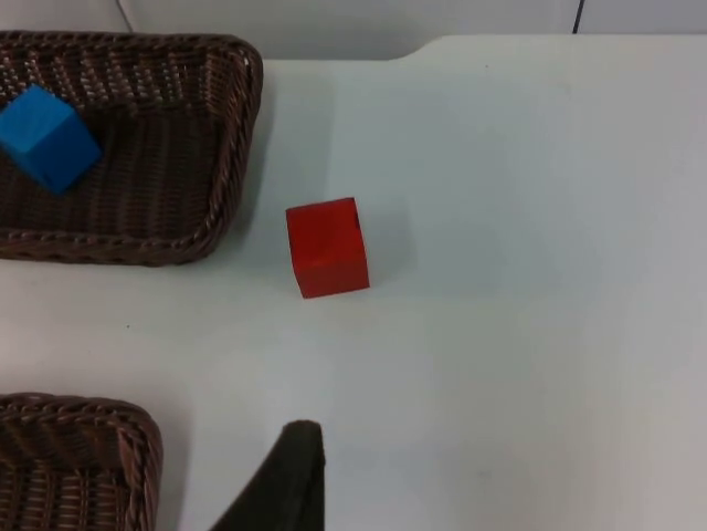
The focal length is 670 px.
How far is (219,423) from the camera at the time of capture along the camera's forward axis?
17.83 inches

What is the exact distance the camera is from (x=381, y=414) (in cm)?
44.6

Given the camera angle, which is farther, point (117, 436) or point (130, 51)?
point (130, 51)

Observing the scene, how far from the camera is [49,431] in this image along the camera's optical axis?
1.335ft

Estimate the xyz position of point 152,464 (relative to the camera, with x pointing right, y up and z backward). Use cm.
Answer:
(-11.1, -10.0, -37.8)

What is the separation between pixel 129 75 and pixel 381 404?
1.081ft

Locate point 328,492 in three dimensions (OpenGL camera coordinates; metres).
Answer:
(-0.015, -0.131, -0.426)

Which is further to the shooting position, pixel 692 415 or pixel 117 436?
pixel 692 415

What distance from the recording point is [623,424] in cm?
42.9

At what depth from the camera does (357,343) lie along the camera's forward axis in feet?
1.542

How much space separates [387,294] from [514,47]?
25.8cm

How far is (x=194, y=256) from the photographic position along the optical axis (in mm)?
448

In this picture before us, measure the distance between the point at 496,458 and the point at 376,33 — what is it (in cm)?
37.8

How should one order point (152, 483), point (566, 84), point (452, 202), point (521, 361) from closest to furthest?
point (152, 483) < point (521, 361) < point (452, 202) < point (566, 84)

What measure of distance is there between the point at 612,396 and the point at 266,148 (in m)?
0.324

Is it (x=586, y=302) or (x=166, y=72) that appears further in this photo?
(x=166, y=72)

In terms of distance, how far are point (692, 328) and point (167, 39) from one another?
435mm

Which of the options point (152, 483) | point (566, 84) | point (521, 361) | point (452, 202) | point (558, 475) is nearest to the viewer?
point (152, 483)

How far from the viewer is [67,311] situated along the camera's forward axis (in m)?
0.503

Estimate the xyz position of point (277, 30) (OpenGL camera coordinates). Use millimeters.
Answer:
(-66, 226, -604)

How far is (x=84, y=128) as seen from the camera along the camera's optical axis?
51.4cm

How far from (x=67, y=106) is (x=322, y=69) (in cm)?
21.2

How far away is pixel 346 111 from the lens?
567 mm
